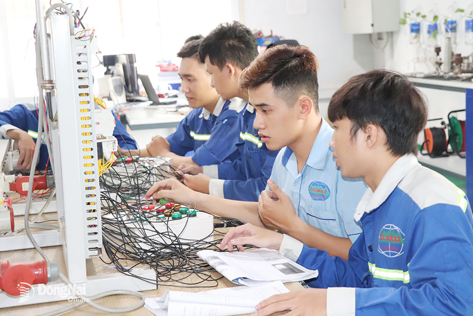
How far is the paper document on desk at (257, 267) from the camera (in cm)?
126.8
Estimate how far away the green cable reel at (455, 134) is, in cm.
375.4
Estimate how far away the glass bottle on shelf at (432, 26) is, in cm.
440.2
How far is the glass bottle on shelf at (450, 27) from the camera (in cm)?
411.3
